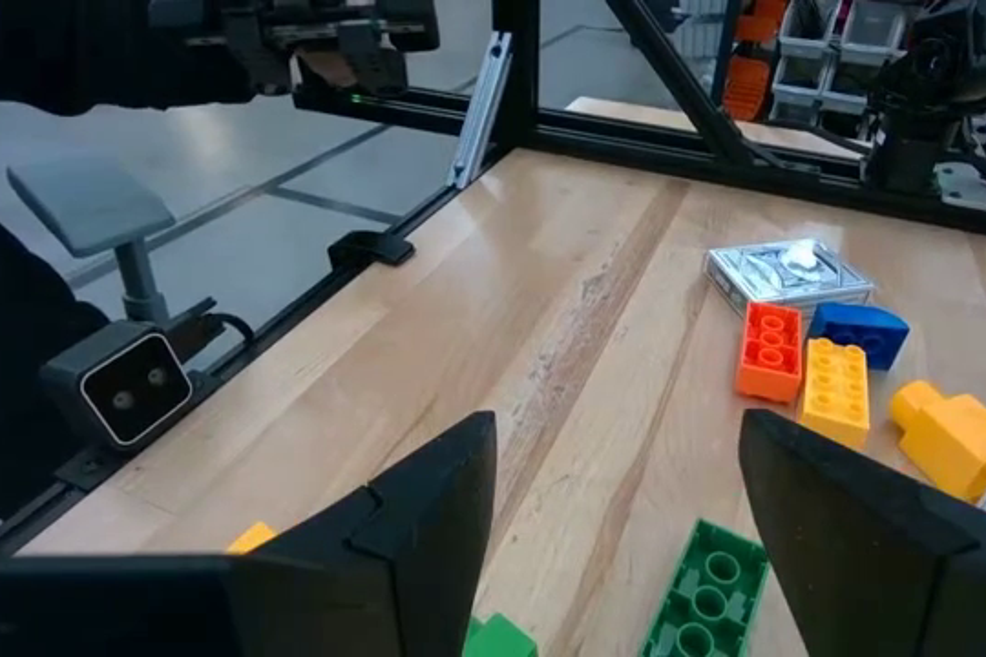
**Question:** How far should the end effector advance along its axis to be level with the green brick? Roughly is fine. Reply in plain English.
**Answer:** 8 centimeters or so.

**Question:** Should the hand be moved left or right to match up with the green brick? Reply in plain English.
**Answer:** right

